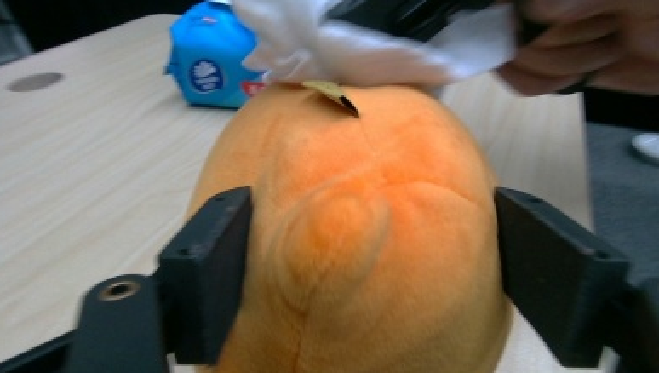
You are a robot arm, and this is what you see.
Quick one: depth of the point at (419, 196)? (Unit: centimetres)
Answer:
8.0 cm.
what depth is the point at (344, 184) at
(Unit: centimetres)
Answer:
7.9 cm.
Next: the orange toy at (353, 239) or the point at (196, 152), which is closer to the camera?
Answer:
The orange toy at (353, 239).
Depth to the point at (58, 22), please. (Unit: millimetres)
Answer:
1638 mm.
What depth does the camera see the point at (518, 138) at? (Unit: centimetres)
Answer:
27.8 cm.
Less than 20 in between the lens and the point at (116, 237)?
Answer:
Yes.
